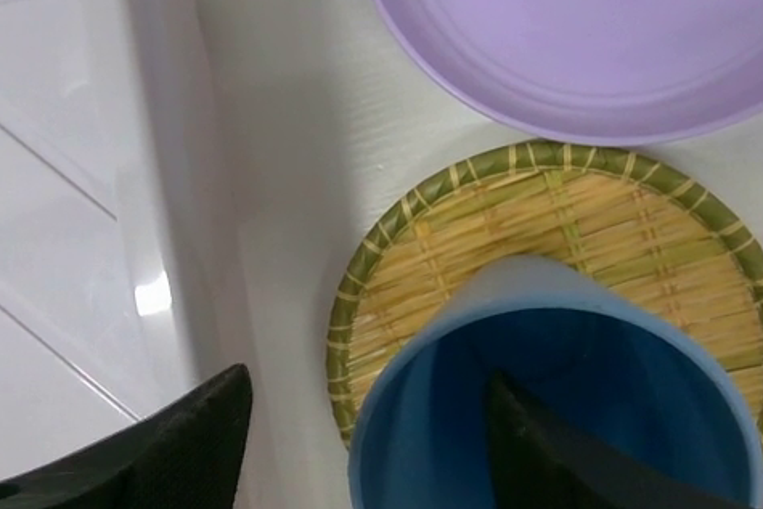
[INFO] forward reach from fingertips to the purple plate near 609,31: 15cm
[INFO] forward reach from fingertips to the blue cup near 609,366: 5cm
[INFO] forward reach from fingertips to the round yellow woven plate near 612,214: 10cm
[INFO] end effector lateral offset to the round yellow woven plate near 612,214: right by 9cm
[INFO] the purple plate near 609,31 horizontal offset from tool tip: right by 9cm
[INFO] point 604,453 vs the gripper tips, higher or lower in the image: lower
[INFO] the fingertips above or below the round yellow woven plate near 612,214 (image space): below
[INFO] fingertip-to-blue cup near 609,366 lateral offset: right by 9cm
